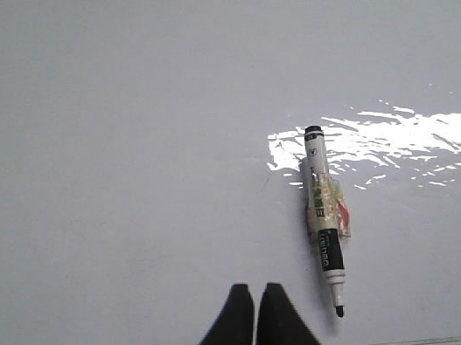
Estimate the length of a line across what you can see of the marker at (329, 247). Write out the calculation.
True size ≈ 13.8 cm
Opposite edges: (309, 127), (342, 316)
Apparent size = √((342 - 309)² + (316 - 127)²) = 192 px
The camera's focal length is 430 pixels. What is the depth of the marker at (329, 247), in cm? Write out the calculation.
Depth = focal length · true size / apparent size = 430 · 13.8 / 192 = 30.9 cm
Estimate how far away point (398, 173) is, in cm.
33.6
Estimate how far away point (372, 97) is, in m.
0.363
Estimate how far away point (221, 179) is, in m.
0.336
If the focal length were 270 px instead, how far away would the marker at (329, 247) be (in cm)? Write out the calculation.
Depth = focal length · true size / apparent size = 270 · 13.8 / 192 = 19.4 cm
